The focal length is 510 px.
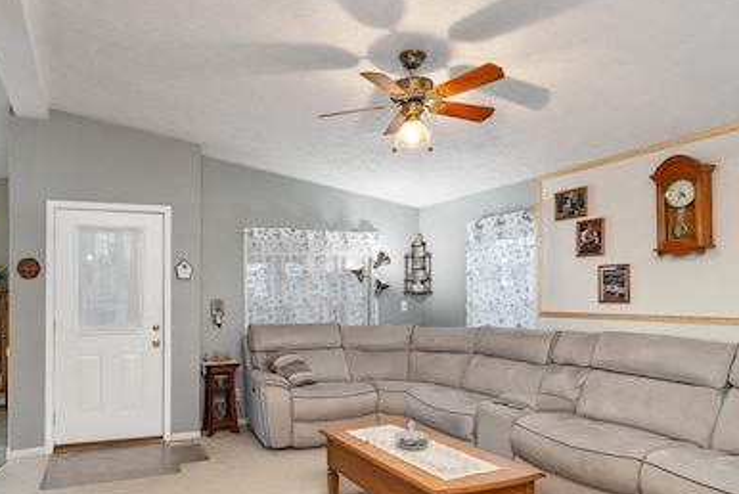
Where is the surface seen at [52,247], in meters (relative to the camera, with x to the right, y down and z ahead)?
(-2.65, 0.00, 3.85)

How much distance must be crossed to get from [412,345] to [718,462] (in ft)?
9.40

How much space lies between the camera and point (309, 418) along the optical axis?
411 cm

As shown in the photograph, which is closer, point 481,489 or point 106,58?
point 481,489

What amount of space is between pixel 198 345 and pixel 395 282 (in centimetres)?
248

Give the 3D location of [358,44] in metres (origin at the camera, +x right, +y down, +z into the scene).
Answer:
(-0.09, -1.05, 2.85)

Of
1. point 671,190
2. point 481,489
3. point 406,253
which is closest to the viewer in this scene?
point 481,489

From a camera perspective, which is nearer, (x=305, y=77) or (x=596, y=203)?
(x=305, y=77)

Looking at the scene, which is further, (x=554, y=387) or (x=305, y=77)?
(x=554, y=387)

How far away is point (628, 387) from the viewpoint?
3529 millimetres

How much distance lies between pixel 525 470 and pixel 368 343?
9.25ft

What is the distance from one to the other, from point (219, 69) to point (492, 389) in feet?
10.6

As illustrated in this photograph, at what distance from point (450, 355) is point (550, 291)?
40.9 inches

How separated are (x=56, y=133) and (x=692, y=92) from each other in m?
4.42

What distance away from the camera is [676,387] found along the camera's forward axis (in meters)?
3.35

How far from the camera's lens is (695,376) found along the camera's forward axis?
3.30 m

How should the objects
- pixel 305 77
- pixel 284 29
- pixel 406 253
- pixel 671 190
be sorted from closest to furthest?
pixel 284 29 → pixel 305 77 → pixel 671 190 → pixel 406 253

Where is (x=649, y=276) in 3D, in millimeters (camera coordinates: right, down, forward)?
(1930, 247, 3990)

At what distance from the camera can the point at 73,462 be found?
3450mm

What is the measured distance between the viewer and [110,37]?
2.91 m

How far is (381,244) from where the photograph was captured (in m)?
5.88

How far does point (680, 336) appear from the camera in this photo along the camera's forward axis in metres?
3.73

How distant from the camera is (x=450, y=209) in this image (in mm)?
5746
